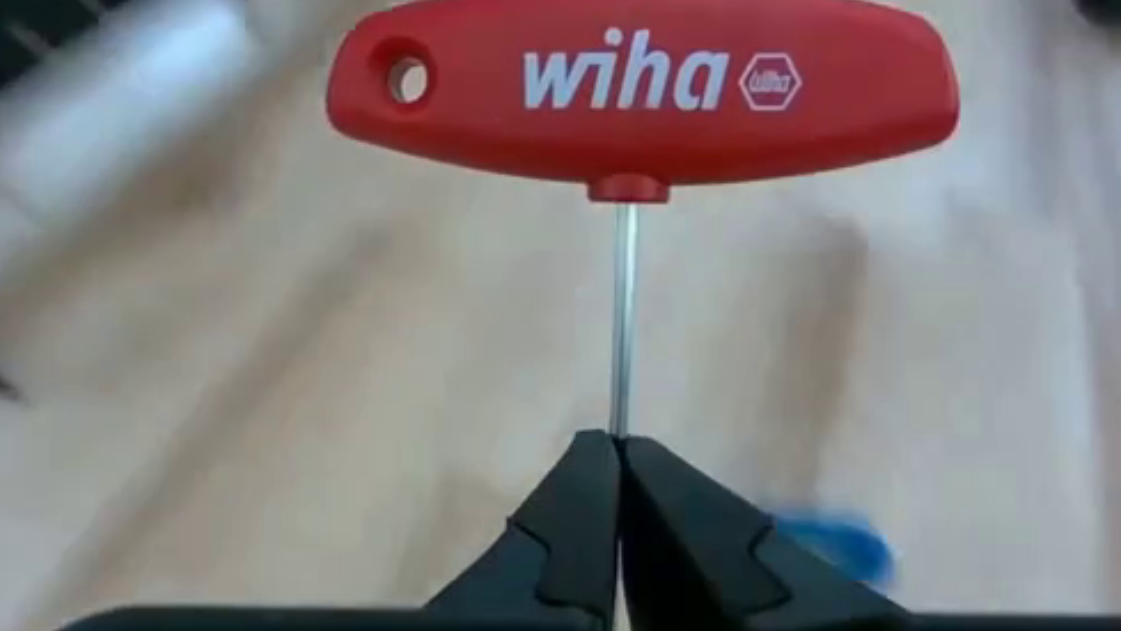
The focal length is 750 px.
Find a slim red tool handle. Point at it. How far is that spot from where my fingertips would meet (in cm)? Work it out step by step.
Where the fingertips would meet: at (614, 469), depth ≈ 11.0 cm
Slim red tool handle: at (633, 83), depth ≈ 8.6 cm
Forward = object depth − fingertip depth = 8.6 − 11.0 = -2.4 cm
Right of the fingertips ≈ 0.0 cm
Down from the fingertips ≈ -4.9 cm
Total distance = √(forward² + right² + down²) = √((-2.4)² + 0.0² + (-4.9)²) = 5.5 cm
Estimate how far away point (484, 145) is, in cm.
8.7
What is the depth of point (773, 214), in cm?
24.2
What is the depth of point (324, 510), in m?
0.174
